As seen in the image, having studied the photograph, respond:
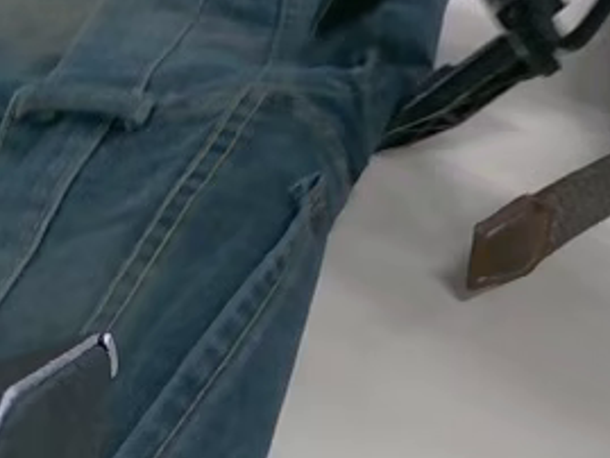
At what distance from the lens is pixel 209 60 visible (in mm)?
414

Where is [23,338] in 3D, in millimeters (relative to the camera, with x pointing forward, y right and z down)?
(274, -86, 33)

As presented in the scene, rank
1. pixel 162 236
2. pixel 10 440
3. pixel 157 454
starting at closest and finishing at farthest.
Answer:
pixel 10 440 < pixel 157 454 < pixel 162 236

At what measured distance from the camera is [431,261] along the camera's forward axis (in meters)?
0.30

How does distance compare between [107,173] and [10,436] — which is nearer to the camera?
[10,436]

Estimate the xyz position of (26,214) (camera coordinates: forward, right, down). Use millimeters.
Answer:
(324, -99, -5)

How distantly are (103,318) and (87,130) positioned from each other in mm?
106

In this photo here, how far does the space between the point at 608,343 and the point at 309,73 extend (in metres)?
0.17

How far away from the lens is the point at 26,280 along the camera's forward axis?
0.30 metres

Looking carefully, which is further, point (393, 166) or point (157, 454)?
point (393, 166)

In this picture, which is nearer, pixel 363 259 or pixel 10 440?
pixel 10 440

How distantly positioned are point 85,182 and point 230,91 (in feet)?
0.22

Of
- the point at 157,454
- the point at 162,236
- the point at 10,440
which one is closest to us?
the point at 10,440

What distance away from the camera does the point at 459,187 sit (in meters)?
0.34

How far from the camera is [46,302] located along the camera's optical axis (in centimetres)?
28.7

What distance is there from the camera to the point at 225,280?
28.2cm

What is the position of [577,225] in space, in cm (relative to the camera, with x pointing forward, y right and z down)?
(31.2, 9.6, -0.2)

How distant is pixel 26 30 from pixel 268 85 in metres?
0.15

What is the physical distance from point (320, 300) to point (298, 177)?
48 millimetres

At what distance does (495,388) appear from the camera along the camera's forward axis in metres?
0.26

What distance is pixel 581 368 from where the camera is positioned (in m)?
0.26

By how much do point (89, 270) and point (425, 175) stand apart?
0.431 feet

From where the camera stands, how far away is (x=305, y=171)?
1.042ft
